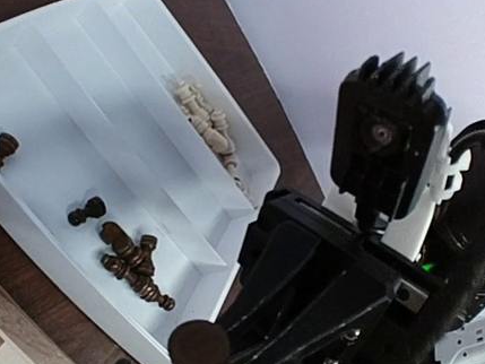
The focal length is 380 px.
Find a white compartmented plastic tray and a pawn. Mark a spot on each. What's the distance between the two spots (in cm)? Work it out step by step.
White compartmented plastic tray: at (83, 61), depth ≈ 31.7 cm
Pawn: at (95, 209), depth ≈ 26.7 cm
Gap across the image ≈ 13.1 cm
Depth gap = 31.7 − 26.7 = 5.0 cm
Distance = √(gap across the image² + depth gap²) = √(13.1² + 5.0²) = 14.0 cm
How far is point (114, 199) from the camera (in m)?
0.297
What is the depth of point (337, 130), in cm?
12.9
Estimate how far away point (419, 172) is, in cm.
11.0
